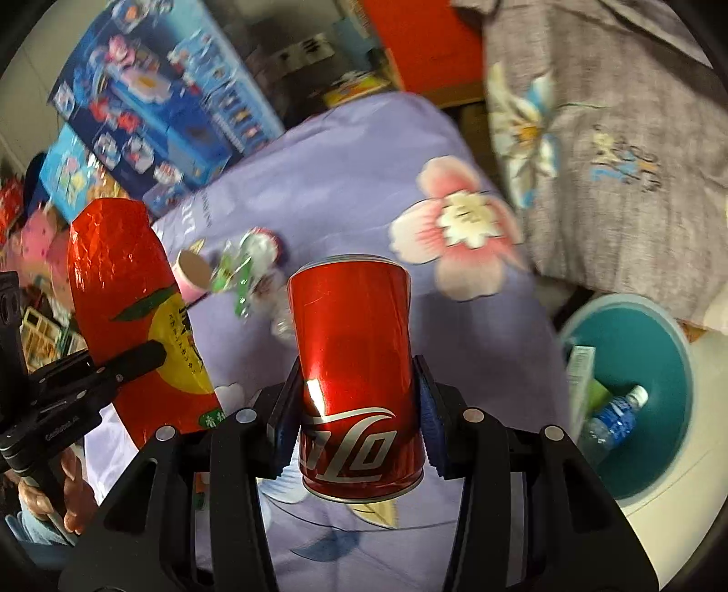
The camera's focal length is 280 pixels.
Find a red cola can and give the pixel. (355, 364)
